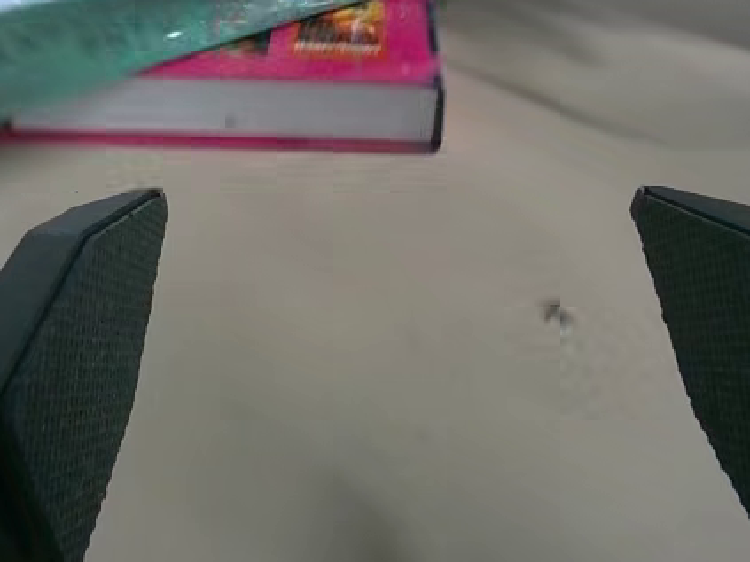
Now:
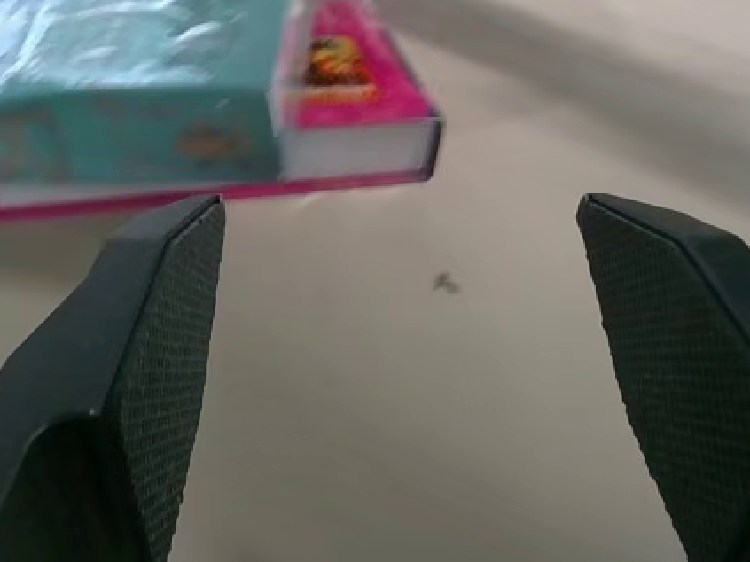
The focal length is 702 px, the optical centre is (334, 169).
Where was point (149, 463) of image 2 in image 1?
on the gripper
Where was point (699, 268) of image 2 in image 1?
on the gripper
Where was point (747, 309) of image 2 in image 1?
on the gripper
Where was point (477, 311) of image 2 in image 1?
[596, 354]
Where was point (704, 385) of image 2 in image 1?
on the gripper
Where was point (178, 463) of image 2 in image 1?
on the gripper
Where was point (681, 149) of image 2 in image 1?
out of view
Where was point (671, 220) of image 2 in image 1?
on the gripper
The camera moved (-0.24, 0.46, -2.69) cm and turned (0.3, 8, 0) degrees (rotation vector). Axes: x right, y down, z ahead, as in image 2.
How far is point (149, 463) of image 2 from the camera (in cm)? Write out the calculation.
In image 1: it moves with the camera, so can't triangulate
Depth by eye ≈ 6.7 cm
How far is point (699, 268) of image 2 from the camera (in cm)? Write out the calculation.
In image 1: it moves with the camera, so can't triangulate
Depth by eye ≈ 7.3 cm
